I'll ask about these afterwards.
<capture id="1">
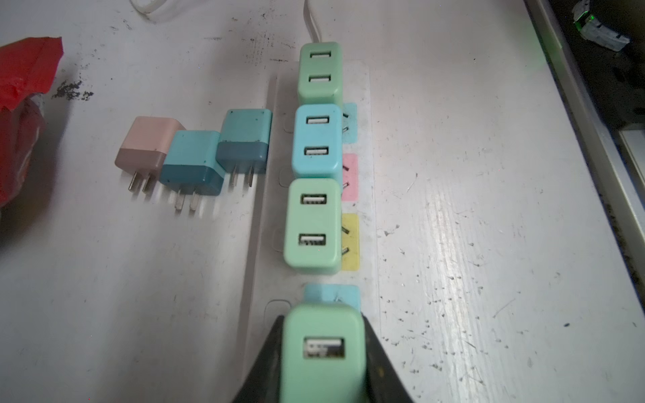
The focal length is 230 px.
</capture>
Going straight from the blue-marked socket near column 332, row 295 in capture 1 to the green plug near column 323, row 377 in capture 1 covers 69 mm.
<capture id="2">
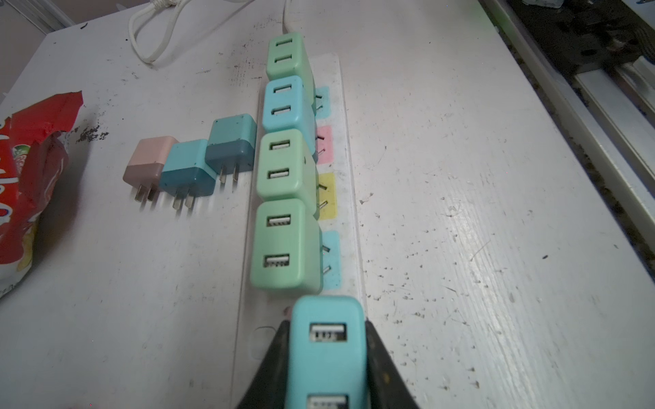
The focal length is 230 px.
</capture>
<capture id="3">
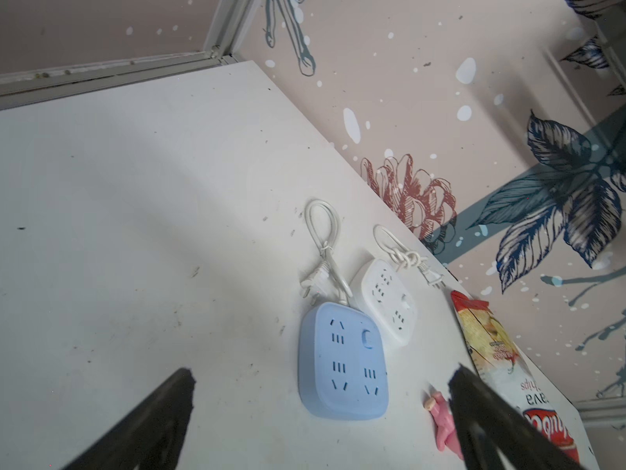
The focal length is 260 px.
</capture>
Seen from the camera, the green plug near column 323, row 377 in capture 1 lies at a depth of 67 mm.
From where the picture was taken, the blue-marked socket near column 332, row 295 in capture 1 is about 136 mm away.
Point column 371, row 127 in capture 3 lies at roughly 507 mm from the camera.
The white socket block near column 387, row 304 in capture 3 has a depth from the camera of 347 mm.
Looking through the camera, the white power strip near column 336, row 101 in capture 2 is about 197 mm away.
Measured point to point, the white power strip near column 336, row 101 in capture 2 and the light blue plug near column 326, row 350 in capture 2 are 175 mm apart.
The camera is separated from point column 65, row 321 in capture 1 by 170 mm.
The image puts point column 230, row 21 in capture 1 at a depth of 261 mm.
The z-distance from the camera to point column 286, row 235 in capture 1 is 103 mm.
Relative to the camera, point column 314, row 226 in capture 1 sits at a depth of 103 mm.
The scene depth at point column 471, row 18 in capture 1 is 237 mm.
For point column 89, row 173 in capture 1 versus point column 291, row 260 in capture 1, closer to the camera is point column 291, row 260 in capture 1.
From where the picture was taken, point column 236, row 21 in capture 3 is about 463 mm away.
